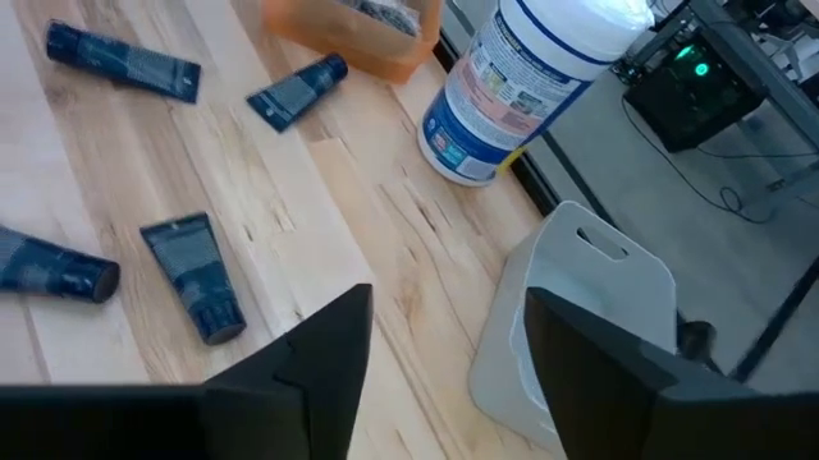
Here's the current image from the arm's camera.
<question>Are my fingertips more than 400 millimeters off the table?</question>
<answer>No</answer>
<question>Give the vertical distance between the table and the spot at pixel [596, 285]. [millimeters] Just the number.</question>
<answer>18</answer>
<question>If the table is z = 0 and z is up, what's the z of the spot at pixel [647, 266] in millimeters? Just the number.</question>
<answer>75</answer>
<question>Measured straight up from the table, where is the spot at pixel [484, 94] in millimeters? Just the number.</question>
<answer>110</answer>
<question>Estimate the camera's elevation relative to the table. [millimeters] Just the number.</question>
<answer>317</answer>
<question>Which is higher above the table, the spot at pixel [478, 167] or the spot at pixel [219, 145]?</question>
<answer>spot at pixel [478, 167]</answer>
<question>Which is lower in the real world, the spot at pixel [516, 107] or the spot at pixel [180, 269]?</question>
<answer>spot at pixel [180, 269]</answer>
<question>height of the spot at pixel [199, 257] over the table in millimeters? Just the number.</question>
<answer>17</answer>
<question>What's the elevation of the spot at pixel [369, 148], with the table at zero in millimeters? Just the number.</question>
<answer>0</answer>
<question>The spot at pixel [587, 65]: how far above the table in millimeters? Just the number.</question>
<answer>177</answer>
